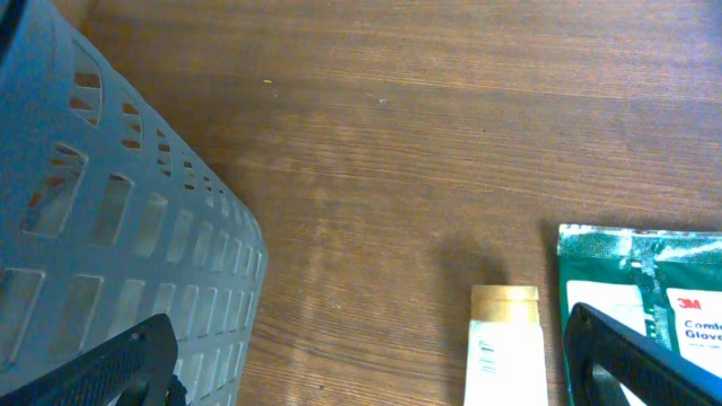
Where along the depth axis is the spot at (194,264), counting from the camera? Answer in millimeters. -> About 197 mm
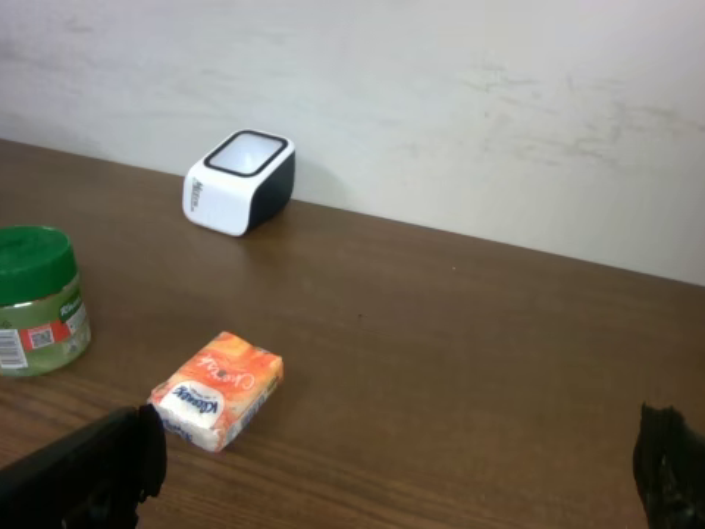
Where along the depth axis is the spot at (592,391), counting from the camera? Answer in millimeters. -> About 378 mm
